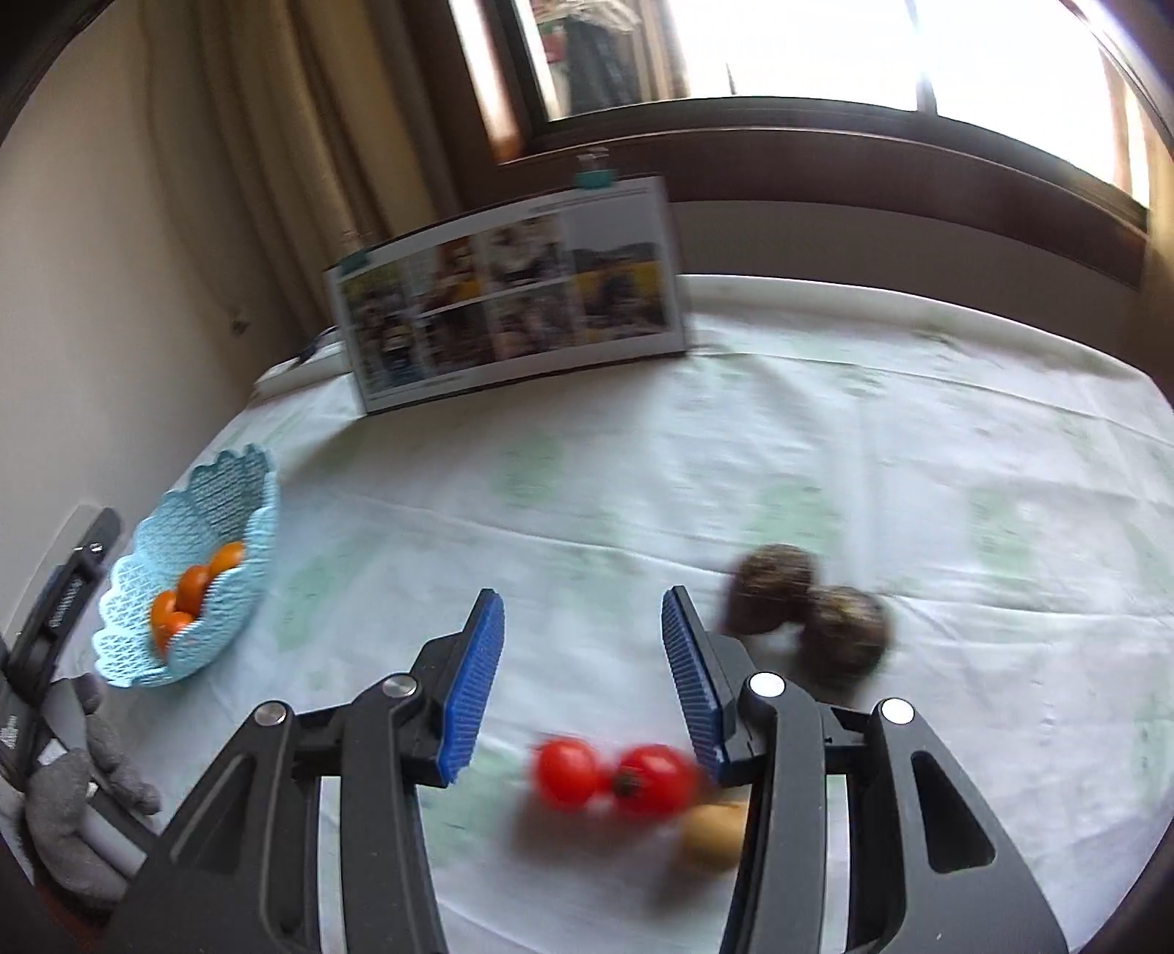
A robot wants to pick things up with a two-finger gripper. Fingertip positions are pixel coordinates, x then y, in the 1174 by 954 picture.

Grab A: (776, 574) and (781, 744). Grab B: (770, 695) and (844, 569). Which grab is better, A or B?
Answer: B

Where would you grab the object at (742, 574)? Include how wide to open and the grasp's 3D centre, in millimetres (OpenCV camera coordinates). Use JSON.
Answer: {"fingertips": [[767, 682], [837, 572]], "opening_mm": 58, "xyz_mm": [87, 55, 155]}

